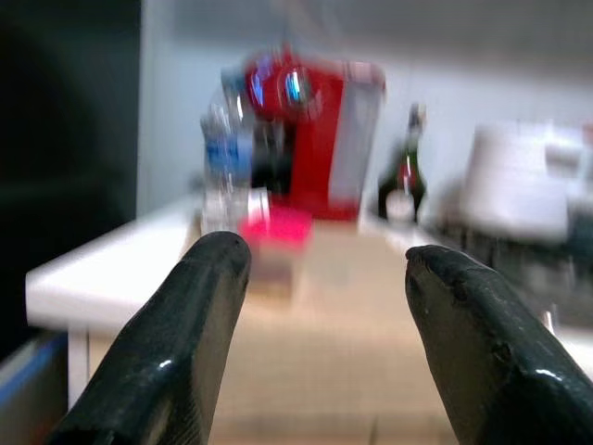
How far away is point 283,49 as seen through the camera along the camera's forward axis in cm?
83.4

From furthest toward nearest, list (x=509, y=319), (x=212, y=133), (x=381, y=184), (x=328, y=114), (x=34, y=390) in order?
(x=381, y=184) > (x=328, y=114) > (x=212, y=133) > (x=34, y=390) > (x=509, y=319)

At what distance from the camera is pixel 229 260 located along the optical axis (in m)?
0.083

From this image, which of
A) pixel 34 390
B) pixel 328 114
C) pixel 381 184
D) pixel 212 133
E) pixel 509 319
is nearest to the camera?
pixel 509 319

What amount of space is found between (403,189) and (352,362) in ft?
1.665

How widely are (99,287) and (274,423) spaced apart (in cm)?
19.6

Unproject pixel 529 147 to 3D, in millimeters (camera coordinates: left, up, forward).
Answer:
(-382, 112, 611)

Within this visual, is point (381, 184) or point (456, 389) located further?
point (381, 184)

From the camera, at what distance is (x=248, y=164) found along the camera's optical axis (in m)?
0.478

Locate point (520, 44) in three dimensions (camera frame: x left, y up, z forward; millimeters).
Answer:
(-492, 378, 820)

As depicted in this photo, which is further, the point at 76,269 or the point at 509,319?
the point at 76,269

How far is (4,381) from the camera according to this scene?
32.4 cm

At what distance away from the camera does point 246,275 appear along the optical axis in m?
0.102

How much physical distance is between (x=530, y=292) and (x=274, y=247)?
0.314m

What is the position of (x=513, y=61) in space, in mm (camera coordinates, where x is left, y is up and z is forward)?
(-481, 342, 826)

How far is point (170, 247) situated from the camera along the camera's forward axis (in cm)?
46.5

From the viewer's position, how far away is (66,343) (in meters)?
0.371

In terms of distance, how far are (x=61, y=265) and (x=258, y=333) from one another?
0.700ft

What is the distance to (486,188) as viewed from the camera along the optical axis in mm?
664

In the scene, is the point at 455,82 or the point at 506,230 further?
the point at 455,82

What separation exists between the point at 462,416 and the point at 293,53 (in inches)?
34.00

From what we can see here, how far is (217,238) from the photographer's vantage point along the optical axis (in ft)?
0.302

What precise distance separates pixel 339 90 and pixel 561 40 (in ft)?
1.896
